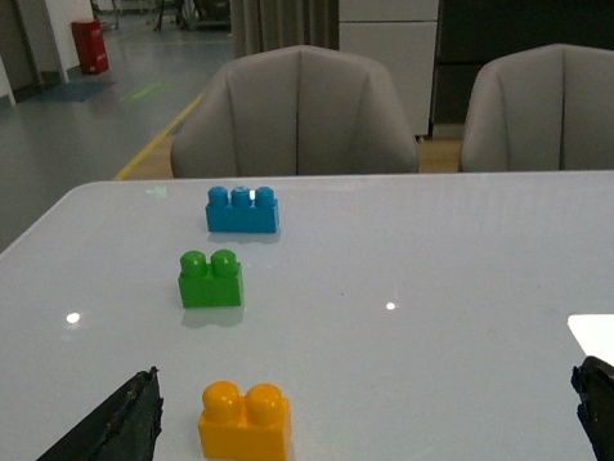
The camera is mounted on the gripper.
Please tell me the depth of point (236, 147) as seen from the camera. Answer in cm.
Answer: roughly 106.5 centimetres
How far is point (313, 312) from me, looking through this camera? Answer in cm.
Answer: roughly 54.8 centimetres
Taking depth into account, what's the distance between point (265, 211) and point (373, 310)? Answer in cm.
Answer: roughly 22.6 centimetres
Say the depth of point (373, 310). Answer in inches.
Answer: roughly 21.6 inches
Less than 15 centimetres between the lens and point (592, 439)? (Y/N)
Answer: Y
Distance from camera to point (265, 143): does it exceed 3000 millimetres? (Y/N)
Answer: N
